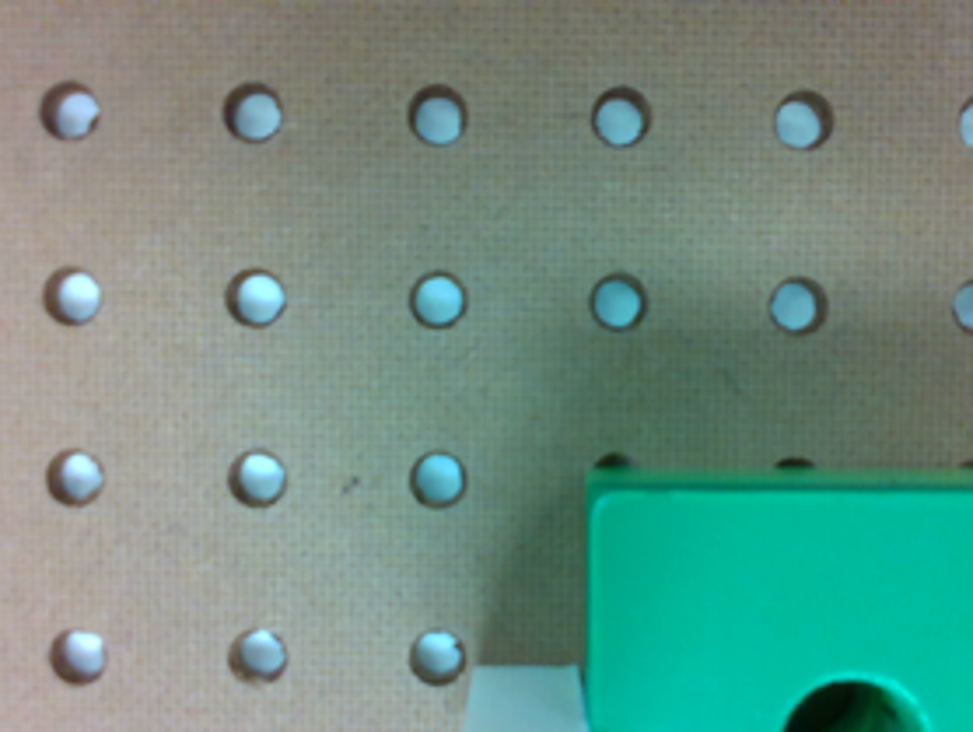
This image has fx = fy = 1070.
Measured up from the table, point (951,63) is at 0.0 cm.
